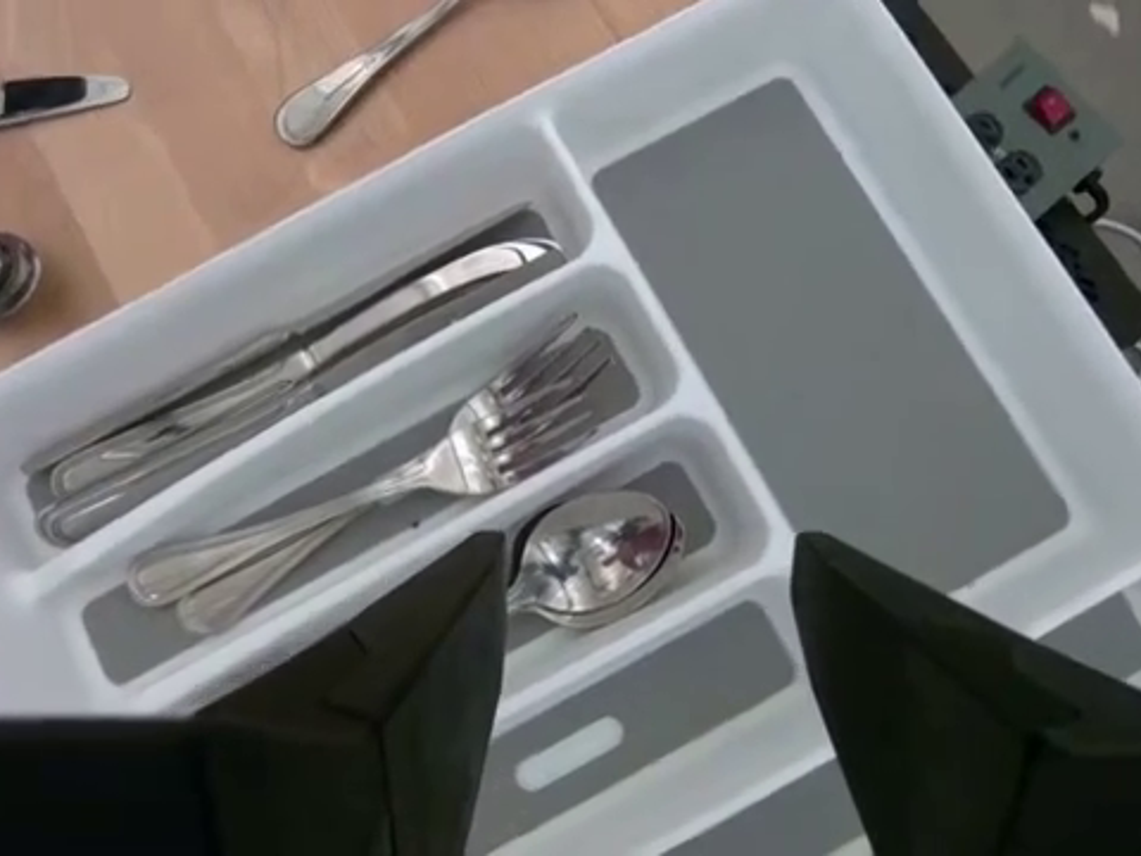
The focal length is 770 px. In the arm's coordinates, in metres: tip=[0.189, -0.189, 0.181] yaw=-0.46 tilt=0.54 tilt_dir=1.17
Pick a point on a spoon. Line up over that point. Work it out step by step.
Spoon: at (595, 552)
Going straight down, the gripper lands at: (627, 570)
Error right in the picture: about -0.011 m
Error up in the picture: about 0.006 m
Picture right, in the arm's axes = (cos(yaw), sin(yaw)) = (cos(-0.46), sin(-0.46)) = (0.896, -0.444)
Picture up, in the arm's axes = (-sin(yaw), cos(yaw)) = (0.444, 0.896)
Move = error right * picture right + error up * picture up = -0.011 * (0.896, -0.444) + 0.006 * (0.444, 0.896) = (-0.007, 0.010) m
New position = tip + move = (0.189, -0.189) + (-0.007, 0.010) = (0.182, -0.179) m
Distance to move = sqrt((-0.007)^2 + 0.010^2) = 0.012 m
Lined up to begin with (within 0.02 m)? 0.012 < 0.02, so yes
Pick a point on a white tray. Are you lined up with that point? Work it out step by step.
White tray: at (814, 310)
Going straight down, the gripper lands at: (627, 570)
Error right in the picture: about 0.074 m
Error up in the picture: about 0.101 m
Picture right, in the arm's axes = (cos(yaw), sin(yaw)) = (cos(-0.46), sin(-0.46)) = (0.896, -0.444)
Picture up, in the arm's axes = (-sin(yaw), cos(yaw)) = (0.444, 0.896)
Move = error right * picture right + error up * picture up = 0.074 * (0.896, -0.444) + 0.101 * (0.444, 0.896) = (0.111, 0.058) m
New position = tip + move = (0.189, -0.189) + (0.111, 0.058) = (0.300, -0.131) m
Distance to move = sqrt(0.111^2 + 0.058^2) = 0.125 m
Lined up (within 0.02 m)? 0.125 >= 0.02, so no
